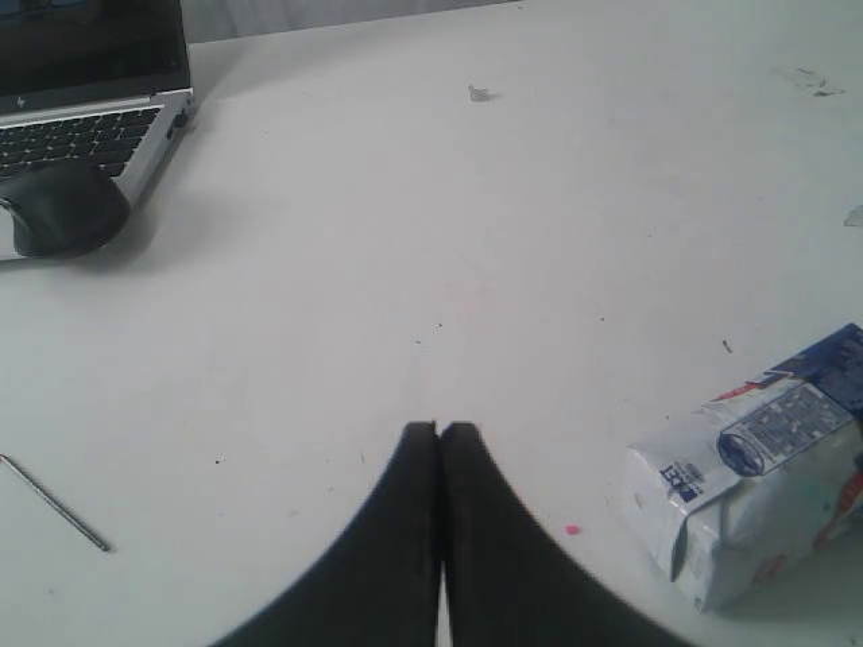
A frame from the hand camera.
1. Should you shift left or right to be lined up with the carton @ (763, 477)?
right
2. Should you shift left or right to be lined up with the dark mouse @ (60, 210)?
left
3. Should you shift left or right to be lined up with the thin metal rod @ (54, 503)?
left
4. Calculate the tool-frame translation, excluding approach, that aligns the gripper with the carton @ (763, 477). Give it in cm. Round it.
9 to the right / 4 down
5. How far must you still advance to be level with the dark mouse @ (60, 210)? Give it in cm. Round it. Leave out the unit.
29
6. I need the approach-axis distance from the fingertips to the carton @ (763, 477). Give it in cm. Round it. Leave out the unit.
6
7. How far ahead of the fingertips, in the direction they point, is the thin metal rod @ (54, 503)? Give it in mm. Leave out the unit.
134
